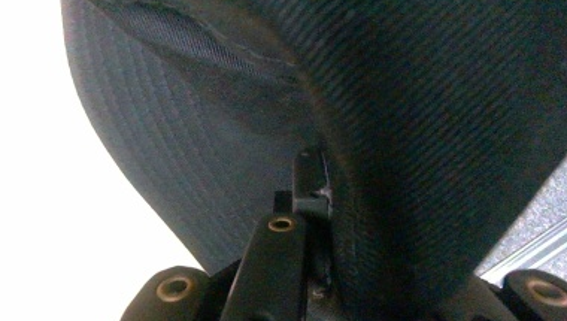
> Estimate the camera's range to the spot at x=35, y=70. [inches] A rough figure will do. Reply in plain English.
About 8 in.
> How far off is the spot at x=14, y=94 from whoever took this picture, in inches? A rough figure will do. Reply in plain English.
9 in from the camera.
> Guess how far the spot at x=554, y=232 is from the lens. [inches] A rough figure will do. Reply in plain English.
Its depth is about 40 in.
> Estimate the camera's range to the spot at x=3, y=272. [inches] A rough figure will do. Reply in plain English.
Roughly 10 in from the viewpoint.
> Is the spot at x=54, y=209 out past 20 in from the camera? (Y/N)
N
> Calculate the distance from the spot at x=554, y=232 to the spot at x=9, y=84. [inches] A rough figure will do. Reply in plain English.
Estimated: 53 in.
> Depth of the spot at x=61, y=115 from the viewer, in inches? A rough figure will do. Reply in plain English.
Somewhere near 9 in.
> depth from camera for the spot at x=9, y=84
[inches] A rough figure will do. Reply in plain English.
Its depth is about 8 in.
